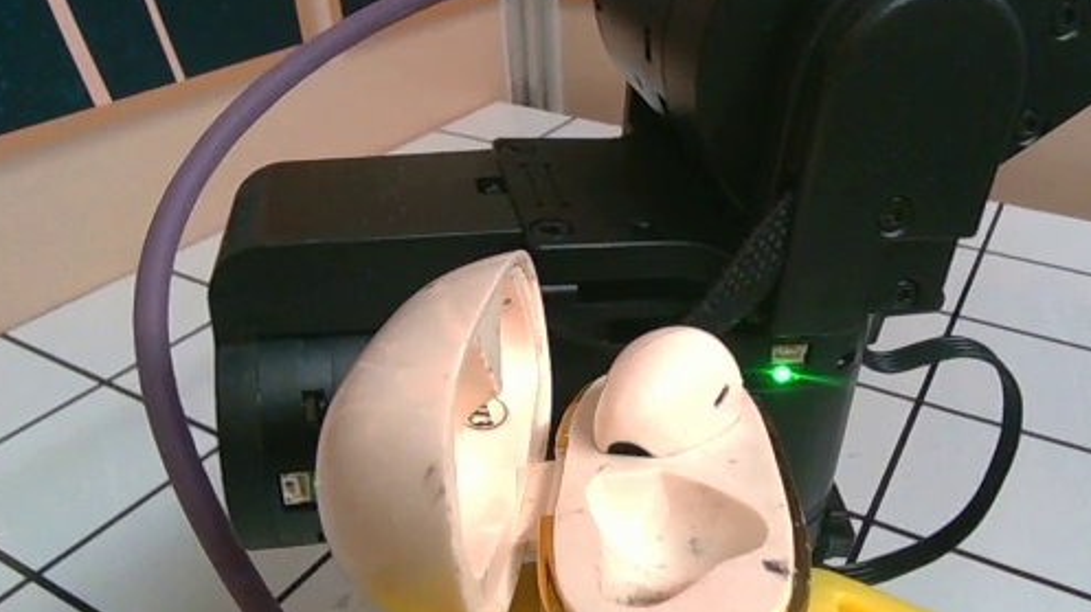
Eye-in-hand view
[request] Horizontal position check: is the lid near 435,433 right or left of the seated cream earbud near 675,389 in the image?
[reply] left
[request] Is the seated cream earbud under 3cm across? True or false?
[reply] true
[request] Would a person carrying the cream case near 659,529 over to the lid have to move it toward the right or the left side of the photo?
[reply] left
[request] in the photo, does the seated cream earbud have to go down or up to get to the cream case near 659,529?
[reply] down
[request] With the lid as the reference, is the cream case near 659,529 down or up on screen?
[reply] down
